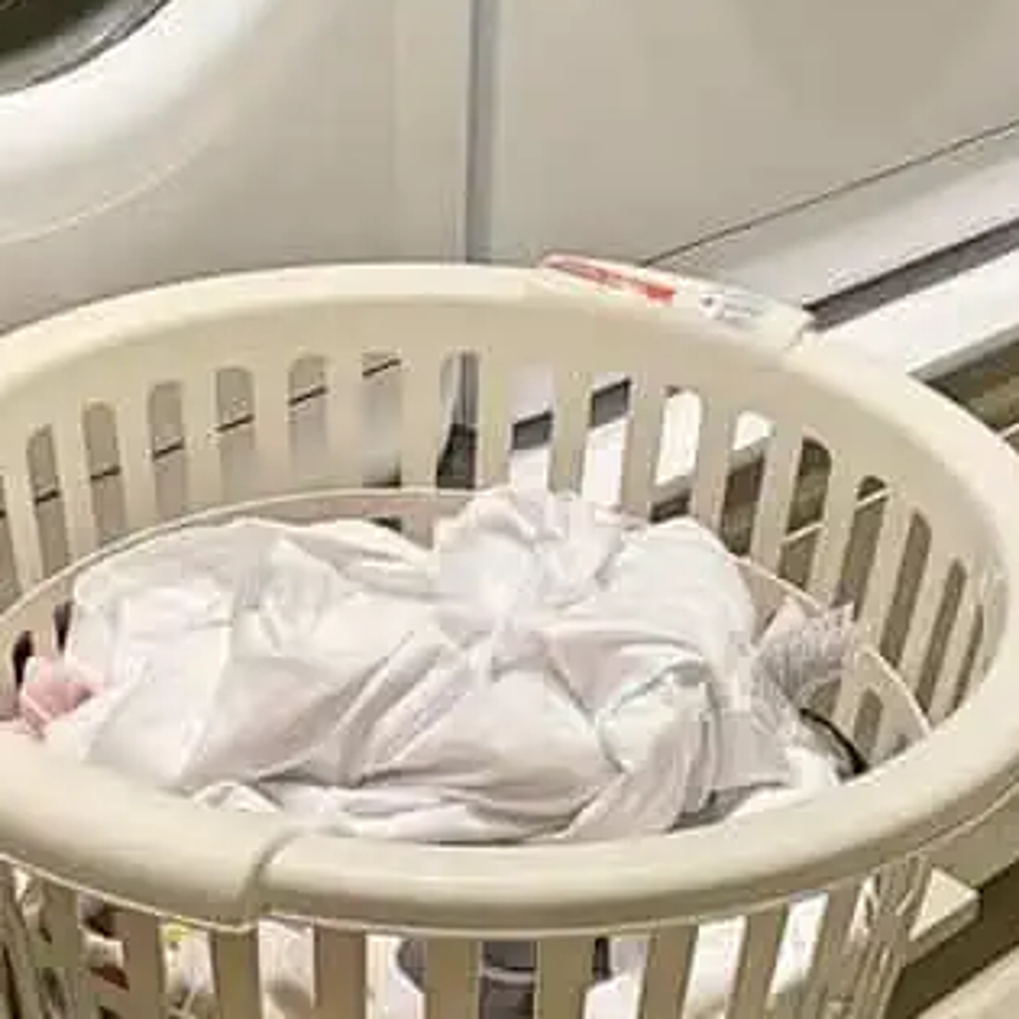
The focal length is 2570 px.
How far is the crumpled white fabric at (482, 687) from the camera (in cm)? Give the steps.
Edge pixels: (22, 667), (843, 662)
True size ≈ 30.5 cm
Apparent size = √((843 - 22)² + (667 - 662)²) = 821 px
Distance from the camera = focal length × true size / apparent size = 2570 × 30.5 / 821 = 95.5 cm
